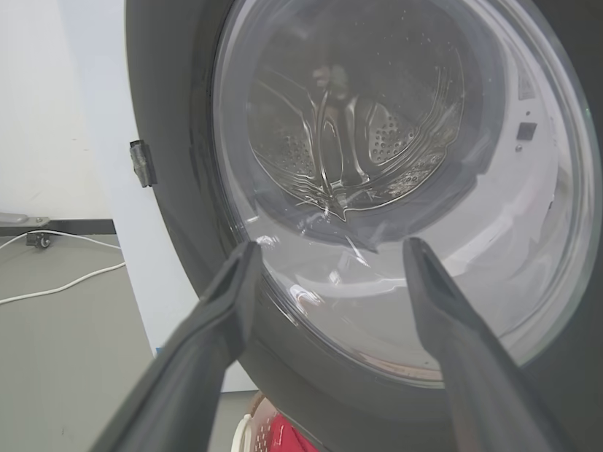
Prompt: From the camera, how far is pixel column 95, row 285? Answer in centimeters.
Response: 93.7

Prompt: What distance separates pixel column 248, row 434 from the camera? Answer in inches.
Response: 17.5

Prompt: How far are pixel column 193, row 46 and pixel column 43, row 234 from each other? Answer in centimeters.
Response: 101.5

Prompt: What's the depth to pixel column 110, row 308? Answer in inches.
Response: 34.1

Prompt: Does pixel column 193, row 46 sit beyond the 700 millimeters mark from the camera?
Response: No

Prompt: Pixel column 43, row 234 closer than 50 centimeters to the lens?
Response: No

